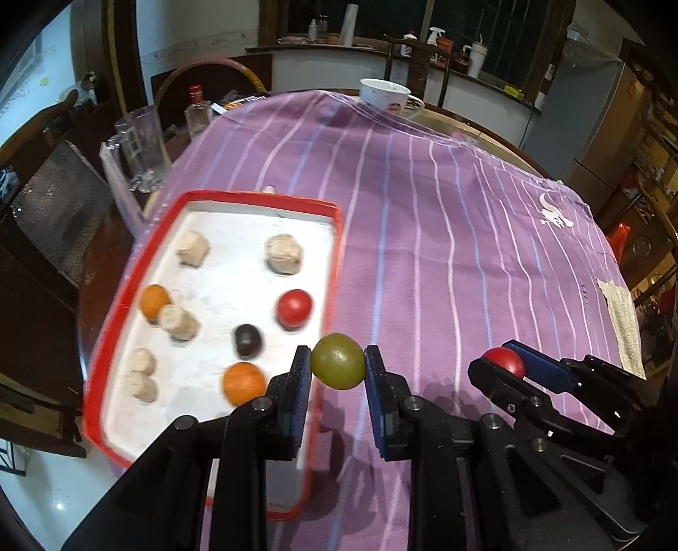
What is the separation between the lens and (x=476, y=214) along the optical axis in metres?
0.349

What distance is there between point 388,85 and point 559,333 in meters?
0.544

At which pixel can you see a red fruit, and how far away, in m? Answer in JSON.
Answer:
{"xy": [295, 308], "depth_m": 0.207}

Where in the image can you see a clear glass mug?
(142,146)

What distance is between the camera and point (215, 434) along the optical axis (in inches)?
2.52

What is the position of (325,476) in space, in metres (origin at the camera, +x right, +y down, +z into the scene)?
(-0.009, 0.146, 0.160)

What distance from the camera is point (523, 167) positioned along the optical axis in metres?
0.538

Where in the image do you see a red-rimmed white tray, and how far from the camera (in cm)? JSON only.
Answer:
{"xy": [334, 254], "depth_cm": 25.1}

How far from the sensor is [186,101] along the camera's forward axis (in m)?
1.117

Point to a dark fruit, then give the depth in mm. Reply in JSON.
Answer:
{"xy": [248, 340], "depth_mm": 192}

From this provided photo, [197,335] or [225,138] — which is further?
[225,138]

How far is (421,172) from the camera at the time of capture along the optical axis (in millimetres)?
390

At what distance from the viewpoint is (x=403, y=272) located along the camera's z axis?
270 mm

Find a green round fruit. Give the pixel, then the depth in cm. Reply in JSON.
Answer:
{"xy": [338, 360], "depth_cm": 10.6}

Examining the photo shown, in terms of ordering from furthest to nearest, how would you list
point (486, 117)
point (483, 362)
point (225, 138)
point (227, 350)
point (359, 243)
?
point (486, 117)
point (225, 138)
point (359, 243)
point (227, 350)
point (483, 362)

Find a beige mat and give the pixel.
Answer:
(621, 322)

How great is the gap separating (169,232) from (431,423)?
0.312m

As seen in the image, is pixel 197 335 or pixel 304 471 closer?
pixel 304 471

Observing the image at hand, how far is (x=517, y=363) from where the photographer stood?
122mm

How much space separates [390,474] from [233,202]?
0.320 meters

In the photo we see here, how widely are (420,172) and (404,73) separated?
125.0 centimetres

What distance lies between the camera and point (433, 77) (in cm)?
107.6

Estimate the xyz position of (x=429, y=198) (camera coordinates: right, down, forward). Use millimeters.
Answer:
(135, -128, 351)
